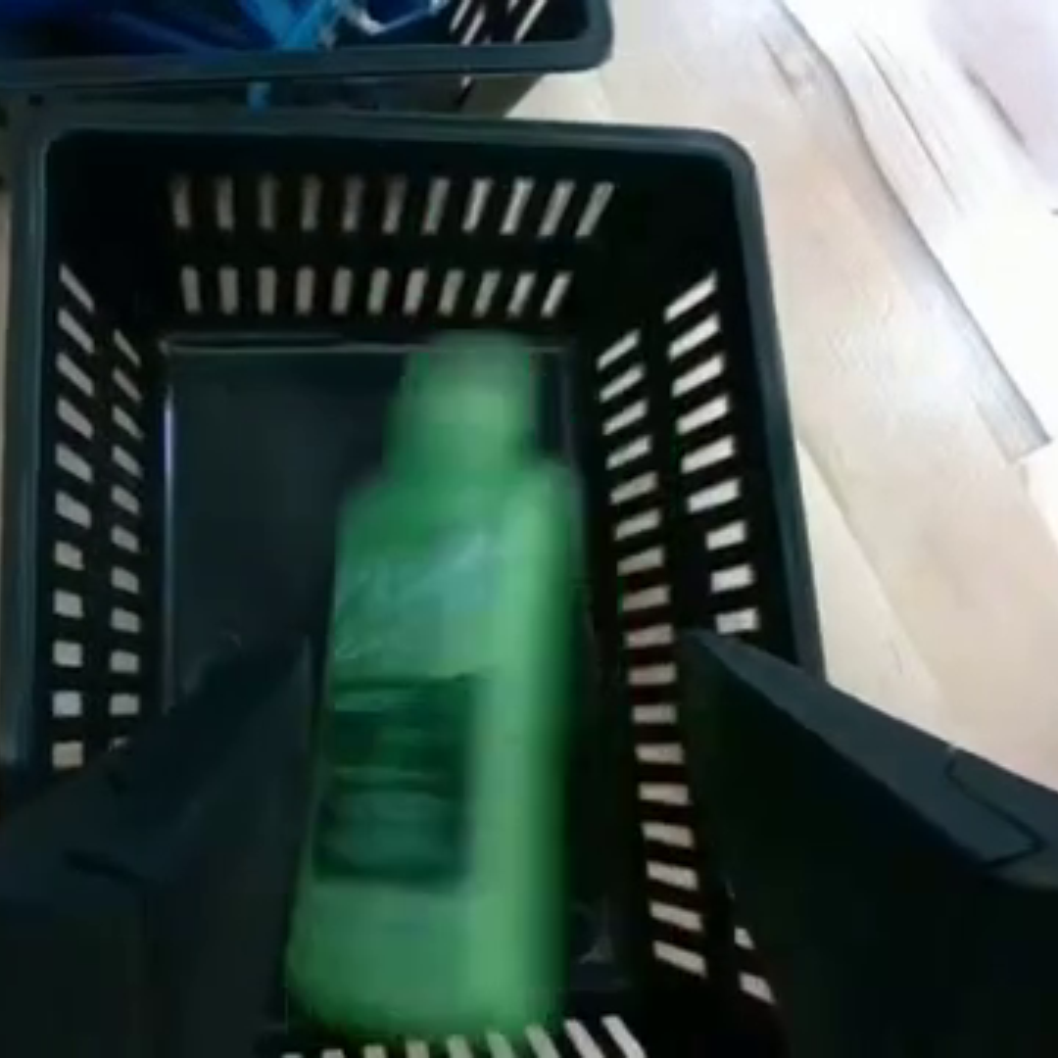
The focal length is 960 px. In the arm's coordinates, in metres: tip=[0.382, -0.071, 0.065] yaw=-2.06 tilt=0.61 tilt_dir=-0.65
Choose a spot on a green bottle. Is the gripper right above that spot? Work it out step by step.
Green bottle: at (436, 706)
Where the gripper would land: (475, 700)
Offset right in the image ≈ -0.006 m
Offset up in the image ≈ -0.002 m
Image right, in the arm's axes = (cos(yaw), sin(yaw)) = (cos(-2.06), sin(-2.06)) = (-0.470, -0.883)
Image up, in the arm's axes = (-sin(yaw), cos(yaw)) = (0.883, -0.470)
Move = offset right × image right + offset up × image up = -0.006 × (-0.470, -0.883) + (-0.002) × (0.883, -0.470) = (0.001, 0.006) m
Goal = tip + move = (0.382, -0.071) + (0.001, 0.006) = (0.383, -0.065) m
Distance to move = √(0.001² + 0.006²) = 0.006 m
Lined up (within 0.02 m)? 0.006 < 0.02, so yes
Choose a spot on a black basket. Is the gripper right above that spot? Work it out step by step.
Black basket: at (386, 207)
Where the gripper would land: (475, 700)
Offset right in the image ≈ -0.014 m
Offset up in the image ≈ 0.077 m
Image right, in the arm's axes = (cos(yaw), sin(yaw)) = (cos(-2.06), sin(-2.06)) = (-0.470, -0.883)
Image up, in the arm's axes = (-sin(yaw), cos(yaw)) = (0.883, -0.470)
Move = offset right × image right + offset up × image up = -0.014 × (-0.470, -0.883) + 0.077 × (0.883, -0.470) = (0.075, -0.024) m
Goal = tip + move = (0.382, -0.071) + (0.075, -0.024) = (0.457, -0.095) m
Distance to move = √(0.075² + (-0.024)²) = 0.079 m
Lined up (within 0.02 m)? 0.079 ≥ 0.02, so no
